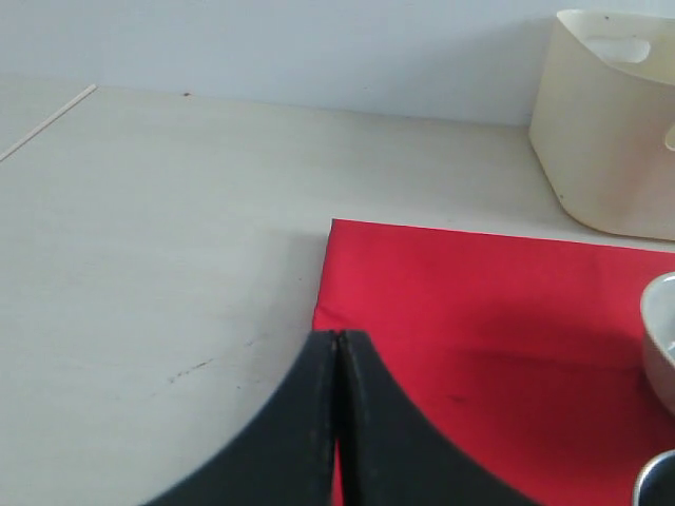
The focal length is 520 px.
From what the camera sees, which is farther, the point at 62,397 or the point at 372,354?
the point at 62,397

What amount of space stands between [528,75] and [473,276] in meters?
0.353

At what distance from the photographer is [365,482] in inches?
2.49

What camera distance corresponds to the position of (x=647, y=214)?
0.457 metres

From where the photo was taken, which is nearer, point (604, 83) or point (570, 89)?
point (604, 83)

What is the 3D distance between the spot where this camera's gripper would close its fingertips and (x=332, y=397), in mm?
28

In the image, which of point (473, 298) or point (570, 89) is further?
point (570, 89)

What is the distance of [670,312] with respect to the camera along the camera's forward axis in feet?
1.042

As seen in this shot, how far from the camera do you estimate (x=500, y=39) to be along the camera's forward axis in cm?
61.1

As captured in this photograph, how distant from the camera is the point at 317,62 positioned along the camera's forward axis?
645 mm

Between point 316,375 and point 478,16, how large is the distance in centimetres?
59.7

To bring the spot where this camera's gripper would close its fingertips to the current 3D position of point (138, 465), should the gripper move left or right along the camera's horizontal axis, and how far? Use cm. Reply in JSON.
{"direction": "left", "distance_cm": 10.4}

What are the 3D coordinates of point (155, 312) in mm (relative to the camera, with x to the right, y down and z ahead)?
(-125, 58, 362)

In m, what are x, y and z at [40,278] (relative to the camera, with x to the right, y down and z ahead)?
(-0.216, 0.036, 0.384)

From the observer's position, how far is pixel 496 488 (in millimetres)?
62

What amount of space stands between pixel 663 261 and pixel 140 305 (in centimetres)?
40.7

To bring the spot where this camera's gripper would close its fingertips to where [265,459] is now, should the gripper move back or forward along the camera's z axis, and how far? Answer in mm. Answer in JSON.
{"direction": "back", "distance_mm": 52}

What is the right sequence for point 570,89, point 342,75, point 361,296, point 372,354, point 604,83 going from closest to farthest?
point 372,354 → point 361,296 → point 604,83 → point 570,89 → point 342,75

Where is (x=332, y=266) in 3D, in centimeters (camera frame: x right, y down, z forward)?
(-0.2, 2.8, 39.0)

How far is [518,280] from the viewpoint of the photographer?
0.391m

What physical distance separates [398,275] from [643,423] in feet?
0.571

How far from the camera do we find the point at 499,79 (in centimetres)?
63.8

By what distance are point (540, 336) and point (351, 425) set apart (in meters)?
0.301

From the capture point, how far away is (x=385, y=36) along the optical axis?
62.0 cm

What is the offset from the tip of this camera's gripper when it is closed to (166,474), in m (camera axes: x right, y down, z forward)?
(-0.088, 0.094, 0.149)

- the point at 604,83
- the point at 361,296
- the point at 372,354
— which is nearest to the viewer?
the point at 372,354

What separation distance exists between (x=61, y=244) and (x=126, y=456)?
21.0 centimetres
